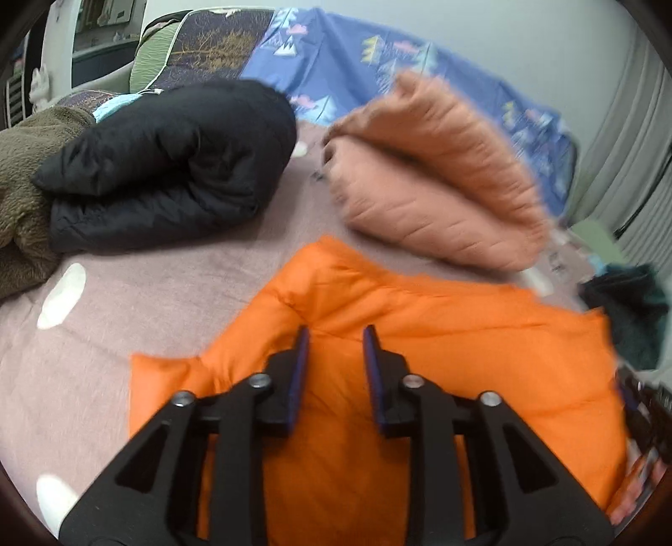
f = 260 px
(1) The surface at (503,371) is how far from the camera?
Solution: about 4.1 inches
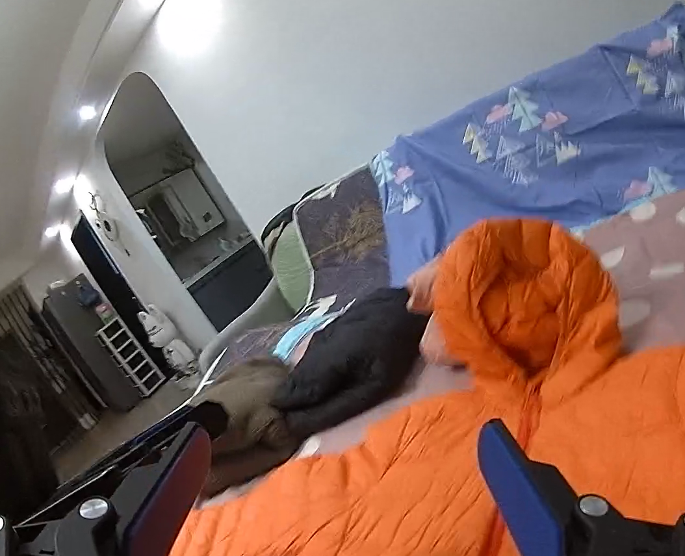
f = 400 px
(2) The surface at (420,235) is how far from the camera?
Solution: about 50.9 inches
